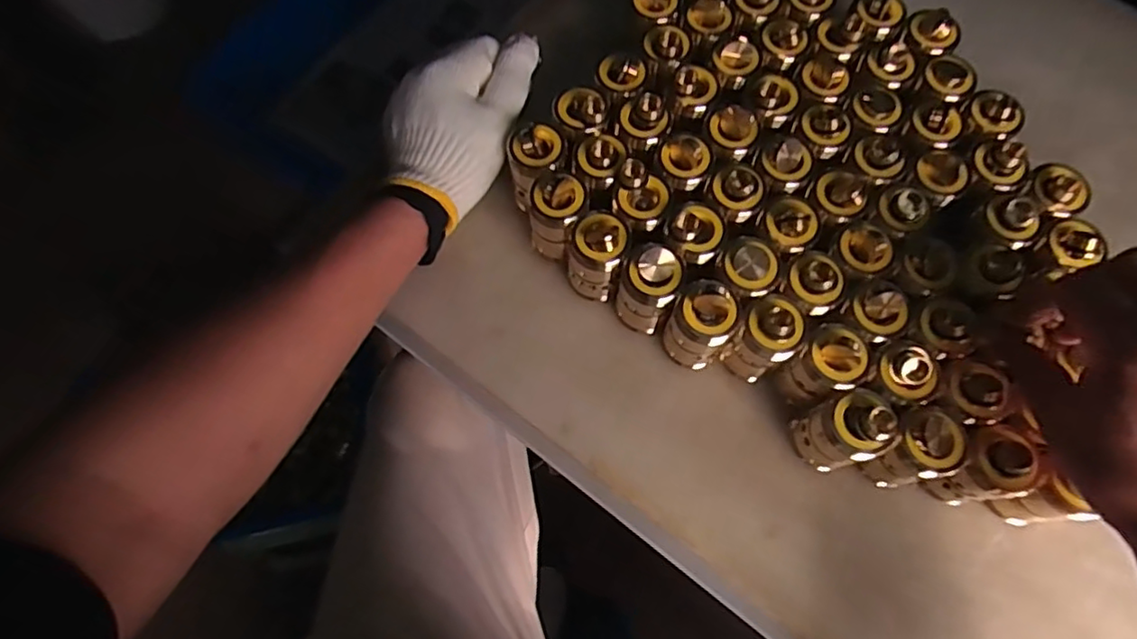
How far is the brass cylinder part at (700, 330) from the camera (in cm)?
39.5
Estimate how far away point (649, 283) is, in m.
0.386
